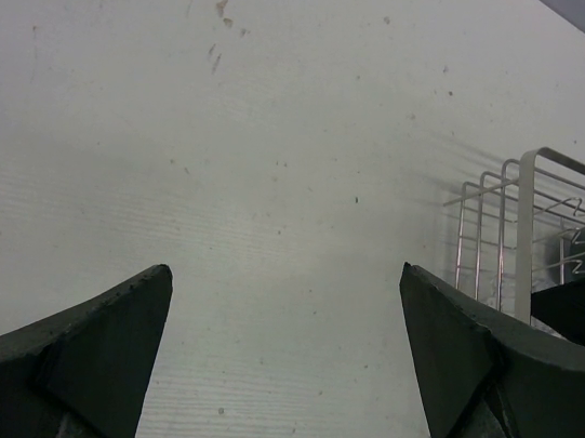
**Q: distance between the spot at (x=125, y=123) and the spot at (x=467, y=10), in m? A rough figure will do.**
Estimated: 0.43 meters.

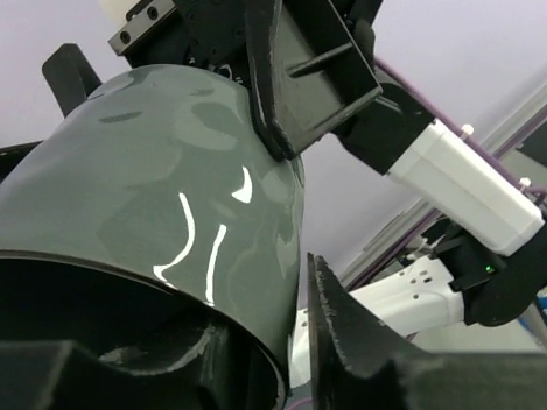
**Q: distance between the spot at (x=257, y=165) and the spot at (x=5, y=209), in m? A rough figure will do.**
Estimated: 0.06 meters.

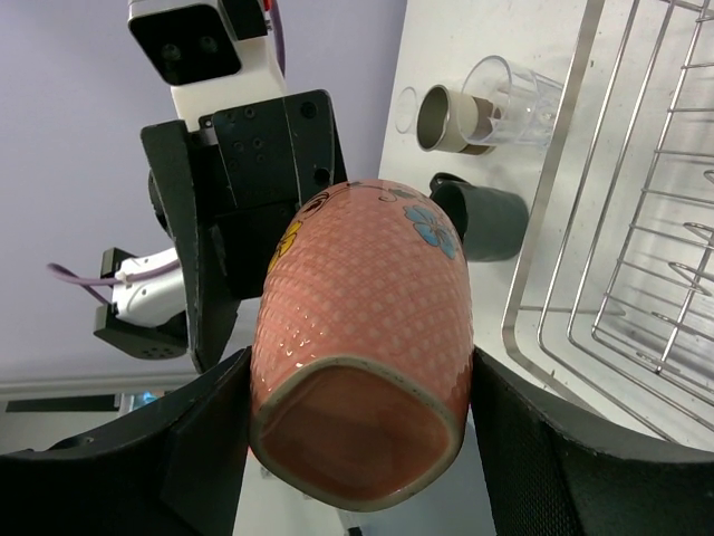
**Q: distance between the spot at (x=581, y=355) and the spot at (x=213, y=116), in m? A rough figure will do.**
Estimated: 0.38 meters.

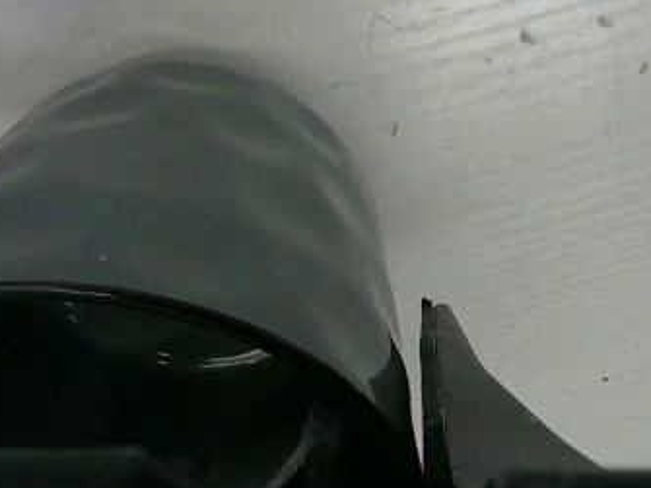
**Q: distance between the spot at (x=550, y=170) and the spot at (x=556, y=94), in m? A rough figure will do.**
Estimated: 0.02 meters.

